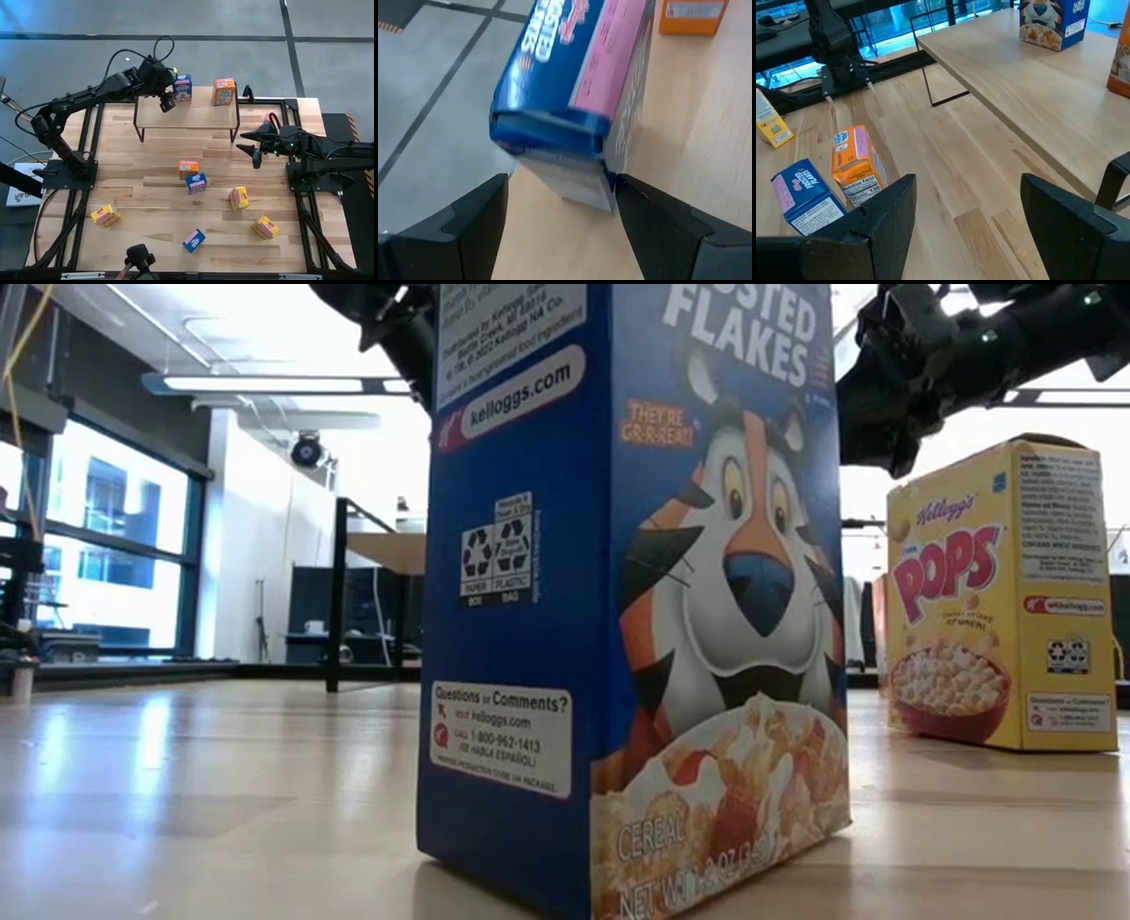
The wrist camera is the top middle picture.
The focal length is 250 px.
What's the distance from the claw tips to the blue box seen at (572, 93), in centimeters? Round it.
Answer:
I'd put it at 5cm.
